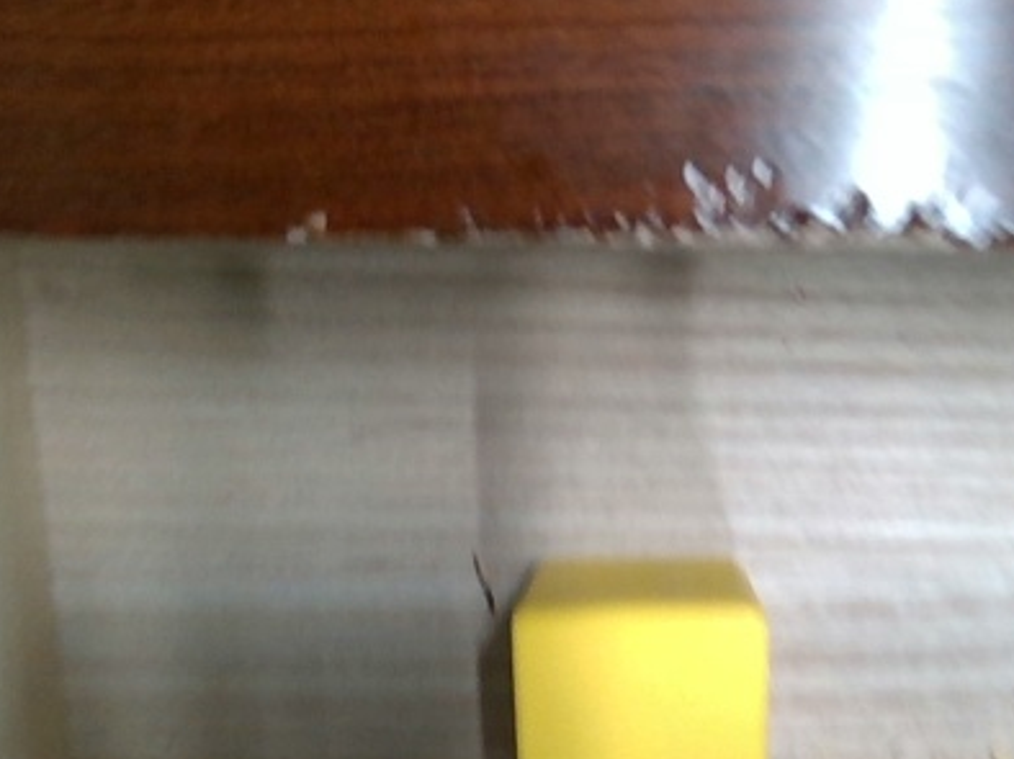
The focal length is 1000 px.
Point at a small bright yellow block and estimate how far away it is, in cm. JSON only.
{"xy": [636, 654], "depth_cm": 19.4}
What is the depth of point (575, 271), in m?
0.23
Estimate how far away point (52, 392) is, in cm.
22.9
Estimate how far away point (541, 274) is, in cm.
22.8
